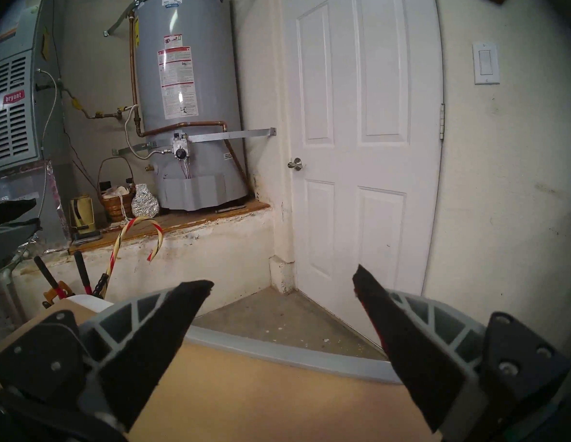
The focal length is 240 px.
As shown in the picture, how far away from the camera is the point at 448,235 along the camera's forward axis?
0.698m

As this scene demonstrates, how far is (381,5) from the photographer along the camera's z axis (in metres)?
0.688

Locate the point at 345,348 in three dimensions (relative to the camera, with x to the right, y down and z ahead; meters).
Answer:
(0.312, 0.657, 1.157)

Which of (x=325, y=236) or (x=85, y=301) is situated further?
(x=325, y=236)

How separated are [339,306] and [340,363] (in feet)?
3.688

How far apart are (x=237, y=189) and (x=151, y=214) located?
1.852ft

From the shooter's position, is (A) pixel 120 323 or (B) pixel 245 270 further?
(B) pixel 245 270

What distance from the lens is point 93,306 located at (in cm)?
32.1

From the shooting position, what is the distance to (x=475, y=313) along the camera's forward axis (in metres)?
0.648

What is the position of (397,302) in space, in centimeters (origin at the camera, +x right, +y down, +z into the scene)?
(4.1, 2.9, 8.1)

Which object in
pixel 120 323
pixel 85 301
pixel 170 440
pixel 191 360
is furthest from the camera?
pixel 85 301

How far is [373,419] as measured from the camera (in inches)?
6.97

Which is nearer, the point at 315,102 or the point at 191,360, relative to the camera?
the point at 191,360

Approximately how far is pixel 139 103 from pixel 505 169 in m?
1.762

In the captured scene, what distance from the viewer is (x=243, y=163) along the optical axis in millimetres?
1611

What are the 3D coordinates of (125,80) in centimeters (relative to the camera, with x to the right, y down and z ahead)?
(-111.5, -98.0, 141.4)

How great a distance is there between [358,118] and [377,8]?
1.337 ft

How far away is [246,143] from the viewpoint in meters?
1.641

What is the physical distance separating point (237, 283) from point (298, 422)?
139.7cm

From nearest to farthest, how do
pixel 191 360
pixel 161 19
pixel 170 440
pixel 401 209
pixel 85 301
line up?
pixel 170 440 < pixel 191 360 < pixel 85 301 < pixel 401 209 < pixel 161 19

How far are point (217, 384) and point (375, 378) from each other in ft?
0.519

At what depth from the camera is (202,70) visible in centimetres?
123.2

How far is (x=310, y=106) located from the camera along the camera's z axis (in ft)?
3.654
